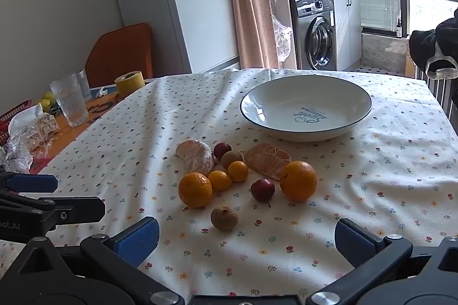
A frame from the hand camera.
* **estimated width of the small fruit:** 2.7 centimeters
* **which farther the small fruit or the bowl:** the bowl
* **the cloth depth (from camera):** 30.8 centimeters
